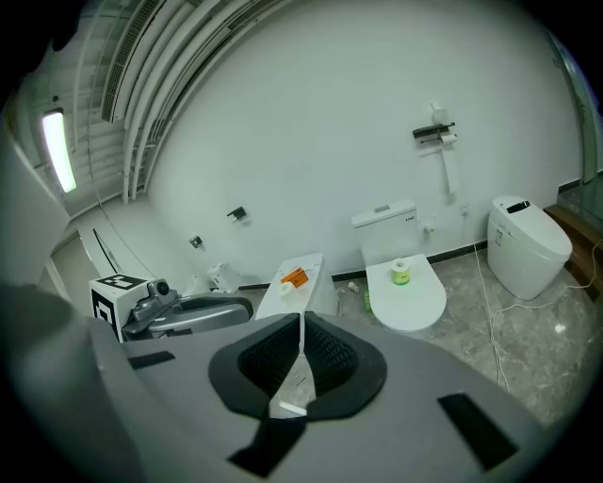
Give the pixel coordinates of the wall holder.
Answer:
[436,131]

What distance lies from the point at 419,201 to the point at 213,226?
6.989ft

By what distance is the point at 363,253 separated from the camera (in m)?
0.84

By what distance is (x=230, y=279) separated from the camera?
1.53 m

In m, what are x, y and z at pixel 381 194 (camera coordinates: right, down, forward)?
(0.573, -0.344, 0.936)

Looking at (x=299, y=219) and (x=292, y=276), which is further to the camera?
(x=299, y=219)

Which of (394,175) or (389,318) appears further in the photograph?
(394,175)

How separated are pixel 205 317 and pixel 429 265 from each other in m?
0.91

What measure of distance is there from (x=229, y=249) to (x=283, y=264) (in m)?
0.94

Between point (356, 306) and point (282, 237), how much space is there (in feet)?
3.08

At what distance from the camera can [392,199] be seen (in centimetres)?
92.3

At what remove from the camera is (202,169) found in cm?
126.9

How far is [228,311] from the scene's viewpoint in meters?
0.12

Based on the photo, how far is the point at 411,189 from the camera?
2.752 ft

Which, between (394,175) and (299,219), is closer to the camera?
(394,175)

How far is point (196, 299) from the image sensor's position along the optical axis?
0.15 metres

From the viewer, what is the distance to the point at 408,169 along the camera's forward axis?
30.84 inches

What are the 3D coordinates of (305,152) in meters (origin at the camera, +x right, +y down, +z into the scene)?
(0.024, -0.658, 0.946)
